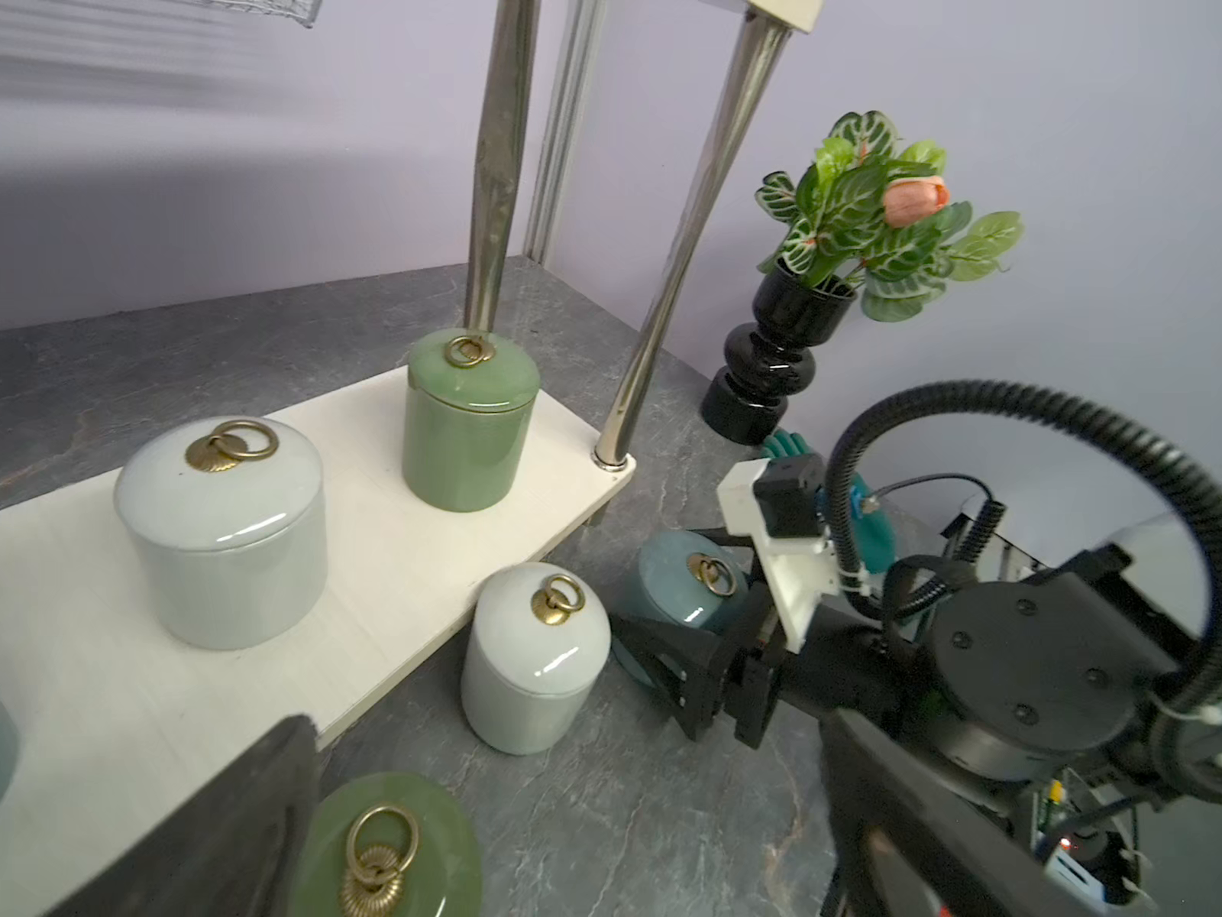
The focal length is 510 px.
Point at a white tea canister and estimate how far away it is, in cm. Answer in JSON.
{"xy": [218, 491], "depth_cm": 20.4}
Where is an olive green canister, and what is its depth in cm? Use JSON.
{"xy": [472, 377], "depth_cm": 29.4}
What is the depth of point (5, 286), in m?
0.45
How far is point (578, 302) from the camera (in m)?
0.78
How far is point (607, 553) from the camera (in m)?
0.43
